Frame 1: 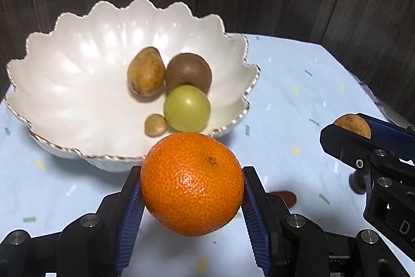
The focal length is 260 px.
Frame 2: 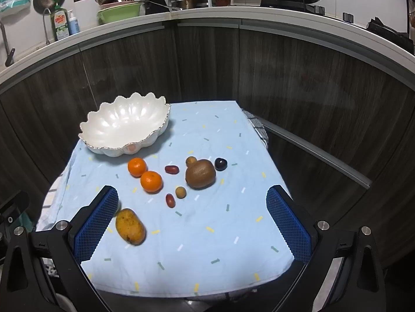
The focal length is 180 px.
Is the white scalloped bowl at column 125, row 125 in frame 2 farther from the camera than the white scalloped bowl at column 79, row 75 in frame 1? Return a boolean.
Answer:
true
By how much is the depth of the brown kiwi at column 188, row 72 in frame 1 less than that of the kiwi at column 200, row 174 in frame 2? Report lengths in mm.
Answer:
69 mm
